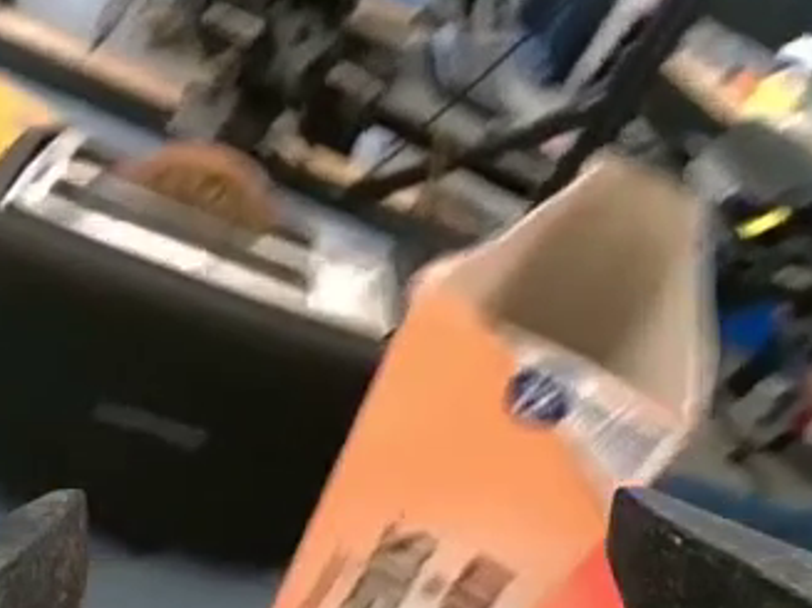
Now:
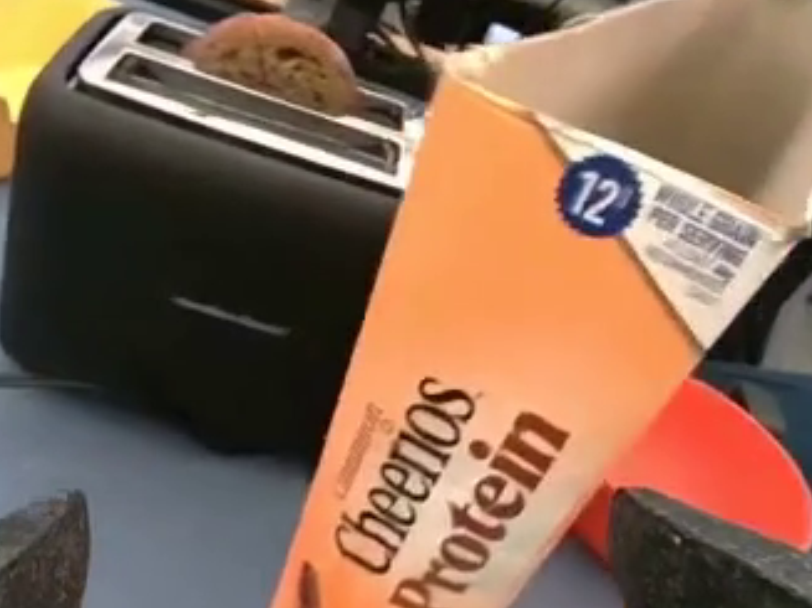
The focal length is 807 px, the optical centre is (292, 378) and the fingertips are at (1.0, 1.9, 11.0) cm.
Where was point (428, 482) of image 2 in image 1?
out of view
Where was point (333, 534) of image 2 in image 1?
out of view
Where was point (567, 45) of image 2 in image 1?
[495, 246]
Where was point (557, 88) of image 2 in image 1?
[496, 287]
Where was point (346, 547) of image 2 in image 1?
out of view
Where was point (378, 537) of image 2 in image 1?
out of view
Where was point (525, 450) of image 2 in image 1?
[479, 584]
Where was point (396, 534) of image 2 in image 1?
out of view
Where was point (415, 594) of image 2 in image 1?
out of view
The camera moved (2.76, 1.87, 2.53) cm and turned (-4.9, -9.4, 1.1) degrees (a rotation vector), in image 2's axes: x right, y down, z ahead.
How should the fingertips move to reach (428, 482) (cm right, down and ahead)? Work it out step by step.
Match in image 1: out of view, so can't triangulate
Depth by eye: about 17.3 cm
Right of the camera = (x - centre x) * depth / focal length = (428 - 292) * 17.3 / 807 = 2.9 cm
Down from the camera = (y - centre y) * depth / focal length = (482 - 378) * 17.3 / 807 = 2.2 cm
From the fingertips = (right, down, depth) - fingertips = (2.9, 2.2, 17.3) - (1.0, 1.9, 11.0) = (1.9, 0.3, 6.3) cm
Between the fingers? no
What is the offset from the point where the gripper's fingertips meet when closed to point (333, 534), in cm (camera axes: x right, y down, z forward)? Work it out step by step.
Match in image 1: out of view, so can't triangulate
Depth by eye: about 19.5 cm
Right of the camera = (x - centre x) * depth / focal length = (333 - 292) * 19.5 / 807 = 1.0 cm
Down from the camera = (y - centre y) * depth / focal length = (534 - 378) * 19.5 / 807 = 3.8 cm
From the fingertips = (right, down, depth) - fingertips = (1.0, 3.8, 19.5) - (1.0, 1.9, 11.0) = (0.0, 1.9, 8.5) cm
Between the fingers? no
